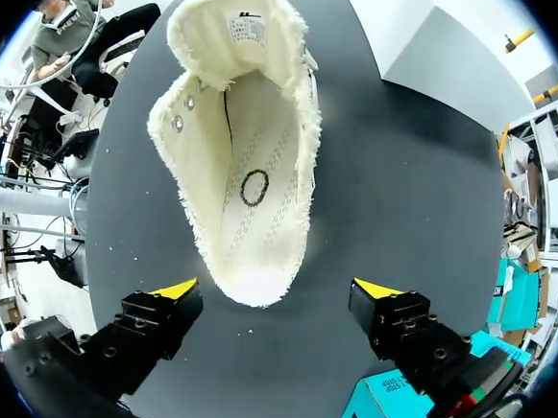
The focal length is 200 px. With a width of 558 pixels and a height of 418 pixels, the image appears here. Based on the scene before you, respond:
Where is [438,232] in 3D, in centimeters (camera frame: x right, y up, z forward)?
(19.1, -2.7, 18.6)

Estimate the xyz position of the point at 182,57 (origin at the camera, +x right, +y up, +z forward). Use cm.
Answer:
(-5.2, 8.3, 7.7)

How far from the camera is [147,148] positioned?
183 millimetres

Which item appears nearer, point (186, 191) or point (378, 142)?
point (186, 191)

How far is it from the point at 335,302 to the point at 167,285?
170 mm

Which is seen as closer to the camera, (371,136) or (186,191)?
(186,191)

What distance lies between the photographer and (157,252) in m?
0.176

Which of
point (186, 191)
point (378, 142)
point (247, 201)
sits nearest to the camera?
point (186, 191)

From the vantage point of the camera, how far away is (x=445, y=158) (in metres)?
0.194

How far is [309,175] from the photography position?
0.108 metres

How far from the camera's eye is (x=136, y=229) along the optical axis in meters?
0.177

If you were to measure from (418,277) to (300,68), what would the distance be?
0.232m

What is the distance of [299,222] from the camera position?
12.3 cm

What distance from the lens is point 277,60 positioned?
0.101 metres

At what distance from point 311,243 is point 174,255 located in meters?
0.133

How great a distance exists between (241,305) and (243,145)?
150 mm

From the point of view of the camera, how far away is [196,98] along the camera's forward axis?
10.9 centimetres

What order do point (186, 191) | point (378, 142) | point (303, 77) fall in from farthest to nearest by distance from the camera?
point (378, 142) → point (186, 191) → point (303, 77)

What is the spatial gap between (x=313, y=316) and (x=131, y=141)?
0.922 ft

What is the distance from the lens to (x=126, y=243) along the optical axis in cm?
17.5

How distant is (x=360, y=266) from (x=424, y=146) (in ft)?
0.550

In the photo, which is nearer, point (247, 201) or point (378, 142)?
point (247, 201)

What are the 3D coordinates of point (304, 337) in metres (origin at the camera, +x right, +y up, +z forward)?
(0.026, -0.130, 0.174)
